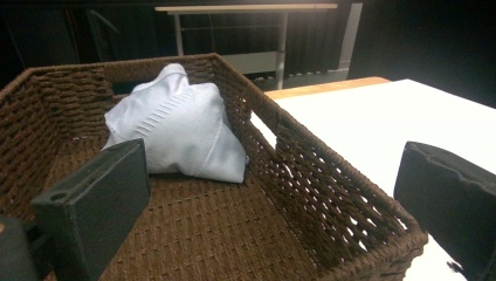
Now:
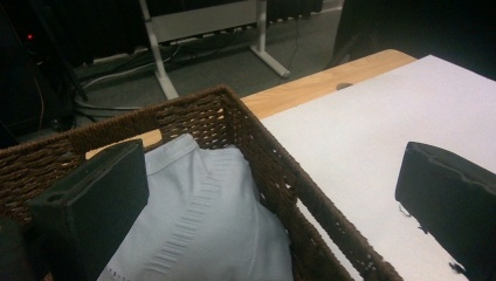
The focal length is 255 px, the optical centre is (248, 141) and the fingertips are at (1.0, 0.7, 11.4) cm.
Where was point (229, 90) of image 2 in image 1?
[219, 57]
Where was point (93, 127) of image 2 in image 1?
[120, 63]
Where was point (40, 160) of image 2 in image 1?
[82, 79]
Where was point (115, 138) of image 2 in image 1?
[133, 76]
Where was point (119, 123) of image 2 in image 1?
[138, 65]
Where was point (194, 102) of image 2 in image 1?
[192, 62]
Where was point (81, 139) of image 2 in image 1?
[111, 70]
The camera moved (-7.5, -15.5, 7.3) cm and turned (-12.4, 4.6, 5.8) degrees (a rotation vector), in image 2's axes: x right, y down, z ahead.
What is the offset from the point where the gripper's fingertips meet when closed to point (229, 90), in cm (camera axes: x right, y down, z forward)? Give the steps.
Same point in image 1: (219, 57)
Lens distortion: small
With the camera's turn undone = (219, 57) rotated by (12.4, -4.6, -5.8) degrees = (181, -7)
Disparity in y = -7 - 90 = -97 px
Pixels from centre = -7 - 141 = -148 px
Depth = (focal length × move down - pixels from centre × move ahead) / disparity = (255 × (-15.5) - (-148) × 7.3) / (-97) = (-3952.5 - (-1080.4)) / (-97) = -2872.1 / (-97) = 29.6 cm
Right of the camera = (x - centre x) × depth / focal length = (229 - 248) × 29.6 / 255 = -2.2 cm
Down from the camera = (y - centre y) × depth / focal length = (90 - 141) × 29.6 / 255 = -5.9 cm
From the fingertips = (right, down, depth) - fingertips = (-2.2, -5.9, 29.6) - (1.0, 0.7, 11.4) = (-3.2, -6.6, 18.2) cm
Would closing now pinch that exact spot? no
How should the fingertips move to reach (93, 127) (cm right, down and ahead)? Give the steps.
Same point in image 1: (120, 63)
Lens distortion: small
With the camera's turn undone = (120, 63) rotated by (12.4, -4.6, -5.8) degrees = (68, 9)
Disparity in y = 9 - 127 = -118 px
Pixels from centre = 9 - 141 = -132 px
Depth = (focal length × move down - pixels from centre × move ahead) / disparity = (255 × (-15.5) - (-132) × 7.3) / (-118) = (-3952.5 - (-963.6)) / (-118) = -2988.9 / (-118) = 25.3 cm
Right of the camera = (x - centre x) × depth / focal length = (93 - 248) × 25.3 / 255 = -15.4 cm
Down from the camera = (y - centre y) × depth / focal length = (127 - 141) × 25.3 / 255 = -1.4 cm
From the fingertips = (right, down, depth) - fingertips = (-15.4, -1.4, 25.3) - (1.0, 0.7, 11.4) = (-16.4, -2.1, 13.9) cm
Would closing now pinch that exact spot? no
